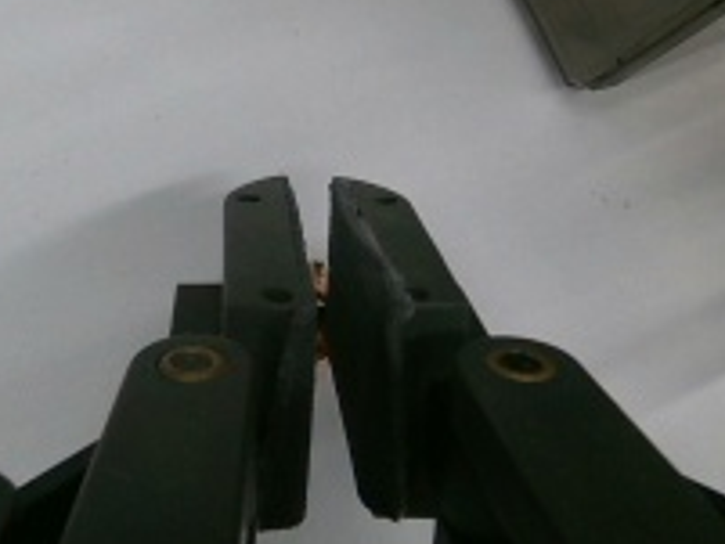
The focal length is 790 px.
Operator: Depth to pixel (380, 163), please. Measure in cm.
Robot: 12.7
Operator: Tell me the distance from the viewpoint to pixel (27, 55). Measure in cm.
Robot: 11.6
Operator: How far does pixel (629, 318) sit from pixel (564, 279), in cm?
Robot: 1.2
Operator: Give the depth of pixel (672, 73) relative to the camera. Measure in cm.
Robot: 14.2
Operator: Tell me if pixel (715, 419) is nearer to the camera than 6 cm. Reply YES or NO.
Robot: NO
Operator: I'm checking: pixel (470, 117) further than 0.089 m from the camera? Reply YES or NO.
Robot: YES
